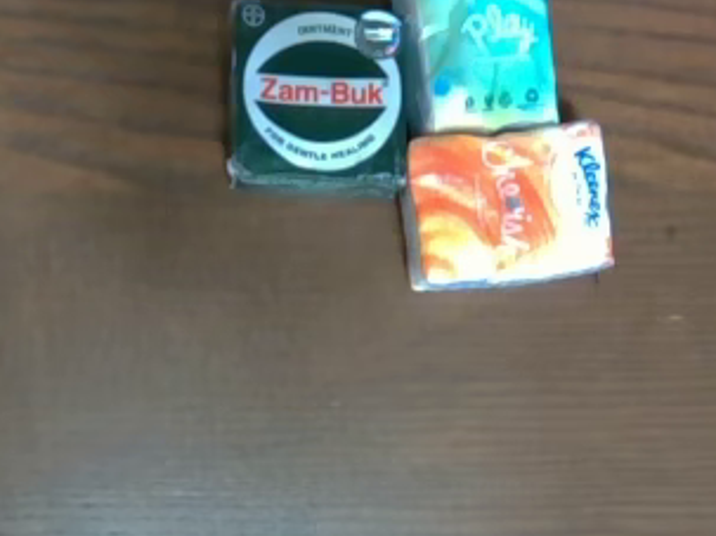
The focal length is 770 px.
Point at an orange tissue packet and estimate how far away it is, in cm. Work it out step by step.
Pixel: (509, 192)
Edge pixels: (405, 216), (608, 199)
Span in pixels = √((608 − 405)² + (216 − 199)²) = 204 px
Real span ≈ 7.4 cm
Depth = focal length × real span ÷ span in pixels = 770 × 7.4 ÷ 204 = 27.9 cm
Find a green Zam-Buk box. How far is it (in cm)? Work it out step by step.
Pixel: (320, 126)
Edge pixels: (315, 191), (321, 5)
Span in pixels = √((321 − 315)² + (191 − 5)²) = 186 px
Real span ≈ 6.5 cm
Depth = focal length × real span ÷ span in pixels = 770 × 6.5 ÷ 186 = 26.9 cm
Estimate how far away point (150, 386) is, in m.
0.289
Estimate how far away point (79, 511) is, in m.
0.287
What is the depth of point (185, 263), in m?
0.290
